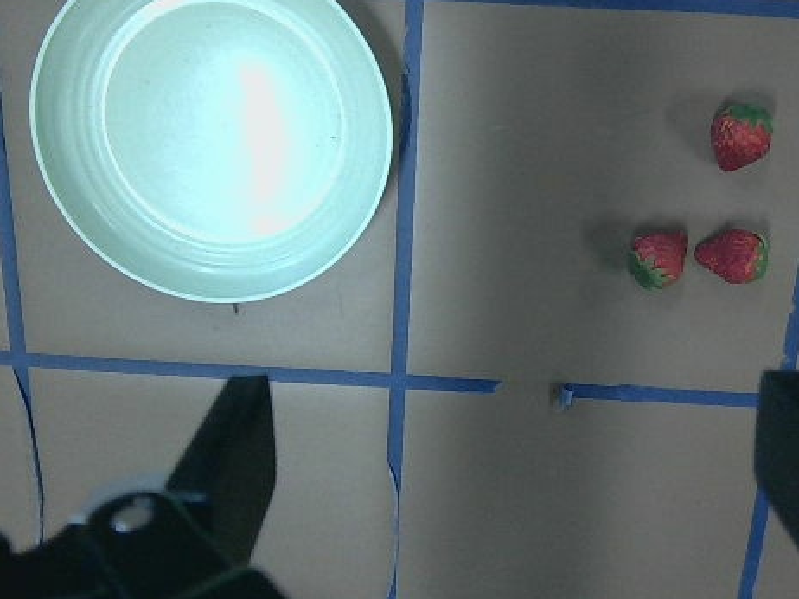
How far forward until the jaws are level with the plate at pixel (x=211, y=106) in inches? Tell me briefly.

Around 11.9 in to go.

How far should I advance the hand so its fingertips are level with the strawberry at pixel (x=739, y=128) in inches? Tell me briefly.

11.0 in forward.

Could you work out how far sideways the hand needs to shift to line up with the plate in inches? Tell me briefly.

About 6.1 in to the left.

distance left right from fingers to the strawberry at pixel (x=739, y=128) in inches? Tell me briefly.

Estimate: 5.2 in to the right.

